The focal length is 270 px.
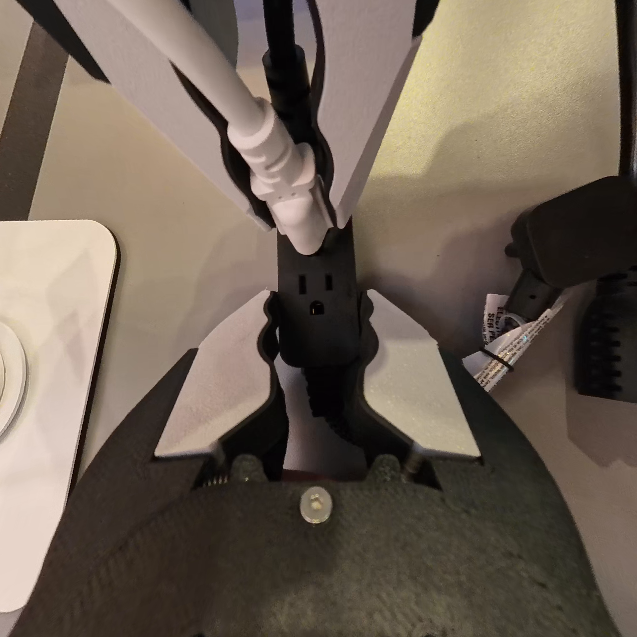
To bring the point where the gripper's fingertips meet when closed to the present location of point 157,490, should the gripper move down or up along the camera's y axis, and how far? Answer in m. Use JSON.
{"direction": "down", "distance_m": 0.046}

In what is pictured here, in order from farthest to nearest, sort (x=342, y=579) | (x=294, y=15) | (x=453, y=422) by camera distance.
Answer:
(x=294, y=15) → (x=453, y=422) → (x=342, y=579)

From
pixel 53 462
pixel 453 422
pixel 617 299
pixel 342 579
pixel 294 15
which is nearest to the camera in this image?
pixel 342 579

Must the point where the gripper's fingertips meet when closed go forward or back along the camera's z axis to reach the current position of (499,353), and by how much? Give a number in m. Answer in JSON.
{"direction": "back", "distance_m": 0.030}

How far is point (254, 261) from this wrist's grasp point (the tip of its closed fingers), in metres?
0.048

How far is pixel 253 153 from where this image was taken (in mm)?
72

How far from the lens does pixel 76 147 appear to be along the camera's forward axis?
0.649ft

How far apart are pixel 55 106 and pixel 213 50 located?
0.869 ft

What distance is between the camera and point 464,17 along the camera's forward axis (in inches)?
6.54

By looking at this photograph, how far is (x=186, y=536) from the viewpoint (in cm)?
4.5

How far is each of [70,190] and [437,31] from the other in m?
0.268

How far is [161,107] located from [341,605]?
4.26 inches

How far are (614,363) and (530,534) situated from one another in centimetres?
10.2

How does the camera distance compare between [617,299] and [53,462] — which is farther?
[53,462]

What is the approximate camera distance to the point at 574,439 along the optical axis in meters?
0.121

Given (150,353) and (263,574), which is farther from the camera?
(150,353)

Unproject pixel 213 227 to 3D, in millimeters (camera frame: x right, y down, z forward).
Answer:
(-66, -57, 169)

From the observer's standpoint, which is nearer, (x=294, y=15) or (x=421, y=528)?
(x=421, y=528)

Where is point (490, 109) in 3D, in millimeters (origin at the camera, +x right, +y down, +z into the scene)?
(99, -120, 154)

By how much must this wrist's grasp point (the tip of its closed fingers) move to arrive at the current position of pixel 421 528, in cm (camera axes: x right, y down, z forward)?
(1.7, 4.7, -9.7)

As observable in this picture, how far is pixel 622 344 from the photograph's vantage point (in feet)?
0.348

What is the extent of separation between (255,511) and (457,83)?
228 mm

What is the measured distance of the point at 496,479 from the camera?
56mm

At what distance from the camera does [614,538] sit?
4.43 inches

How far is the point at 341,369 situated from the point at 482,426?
67 mm

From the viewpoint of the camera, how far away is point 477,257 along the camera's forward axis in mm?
141

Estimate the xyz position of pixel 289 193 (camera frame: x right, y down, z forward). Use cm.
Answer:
(-1.0, -4.1, 8.9)
